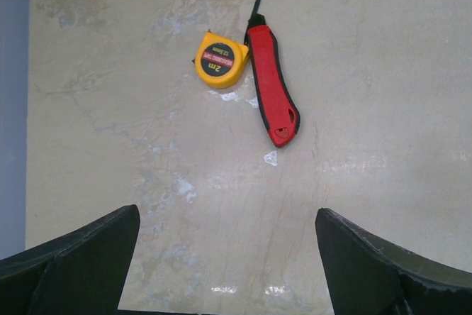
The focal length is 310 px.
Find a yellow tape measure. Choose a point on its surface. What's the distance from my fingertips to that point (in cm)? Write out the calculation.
Where the fingertips would meet: pixel (226, 213), depth ≈ 14.8 cm
Yellow tape measure: pixel (222, 54), depth ≈ 35.1 cm
Forward = object depth − fingertip depth = 35.1 − 14.8 = 20.3 cm
Right of the fingertips ≈ -1.5 cm
Down from the fingertips ≈ -14.8 cm
Total distance = √(forward² + right² + down²) = √(20.3² + (-1.5)² + (-14.8)²) = 25.2 cm
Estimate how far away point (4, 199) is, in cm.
40.6
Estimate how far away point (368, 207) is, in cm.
33.0
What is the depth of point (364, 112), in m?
0.337
